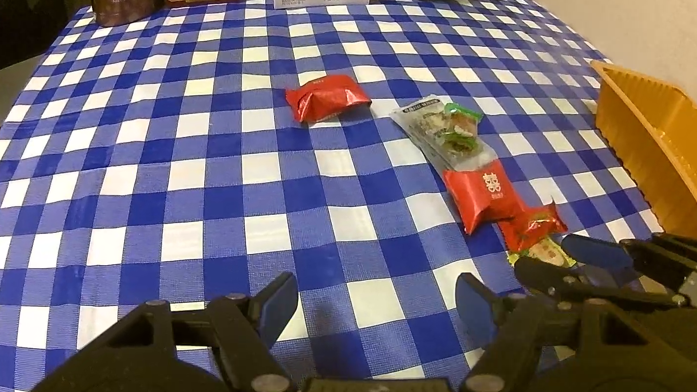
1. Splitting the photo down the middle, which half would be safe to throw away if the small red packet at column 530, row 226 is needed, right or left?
left
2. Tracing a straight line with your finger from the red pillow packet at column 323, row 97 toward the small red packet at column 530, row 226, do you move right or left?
right
